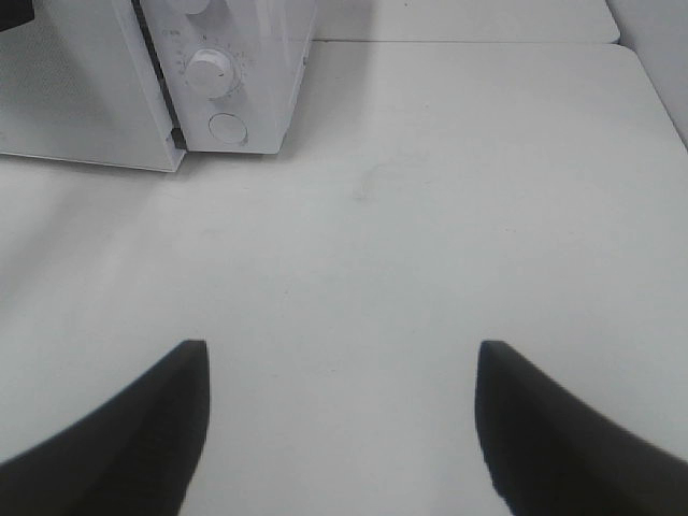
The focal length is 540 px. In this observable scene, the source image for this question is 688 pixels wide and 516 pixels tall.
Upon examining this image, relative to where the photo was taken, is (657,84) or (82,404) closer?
(82,404)

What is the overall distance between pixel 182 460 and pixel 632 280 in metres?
0.416

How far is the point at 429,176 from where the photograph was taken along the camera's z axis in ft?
1.702

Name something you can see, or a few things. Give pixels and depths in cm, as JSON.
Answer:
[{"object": "microwave", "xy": [263, 65], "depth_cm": 45.6}]

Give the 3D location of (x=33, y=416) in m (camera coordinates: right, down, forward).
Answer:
(-0.211, 0.122, 0.368)

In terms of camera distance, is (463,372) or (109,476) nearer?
(109,476)

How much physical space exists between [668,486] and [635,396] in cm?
34.1

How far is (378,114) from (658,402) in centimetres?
37.7

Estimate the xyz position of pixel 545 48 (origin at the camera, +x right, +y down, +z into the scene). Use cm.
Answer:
(24.8, -23.3, 66.7)

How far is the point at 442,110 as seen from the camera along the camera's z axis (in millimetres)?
590

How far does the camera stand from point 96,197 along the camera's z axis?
51.7cm

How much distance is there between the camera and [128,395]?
9.1 centimetres

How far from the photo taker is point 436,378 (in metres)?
0.375

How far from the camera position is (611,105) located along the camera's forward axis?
22.97 inches

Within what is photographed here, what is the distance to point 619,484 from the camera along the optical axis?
68 mm

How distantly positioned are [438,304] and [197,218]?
23.1cm

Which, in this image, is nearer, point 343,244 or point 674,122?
point 343,244

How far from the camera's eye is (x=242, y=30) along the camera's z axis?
0.433 meters
